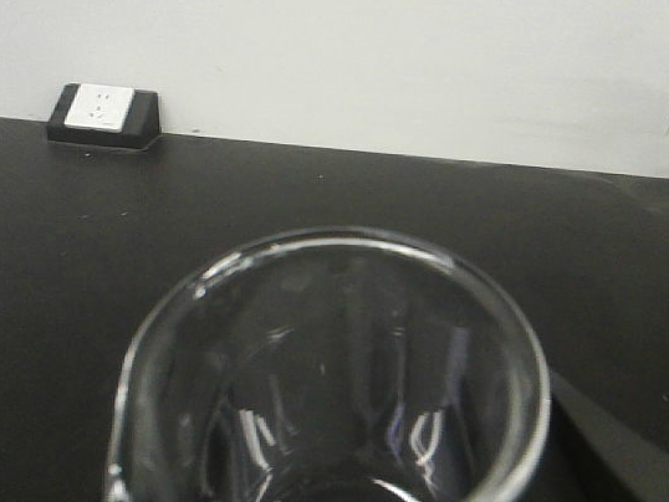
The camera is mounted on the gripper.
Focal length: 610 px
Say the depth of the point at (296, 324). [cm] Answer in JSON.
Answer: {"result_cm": 12.3}
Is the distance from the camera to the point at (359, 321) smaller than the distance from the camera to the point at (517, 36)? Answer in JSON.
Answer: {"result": true}
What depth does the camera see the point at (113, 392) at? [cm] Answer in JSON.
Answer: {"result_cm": 48.4}
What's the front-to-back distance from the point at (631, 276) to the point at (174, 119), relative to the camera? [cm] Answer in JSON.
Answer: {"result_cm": 31.8}
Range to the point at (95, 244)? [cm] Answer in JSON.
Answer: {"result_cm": 68.7}
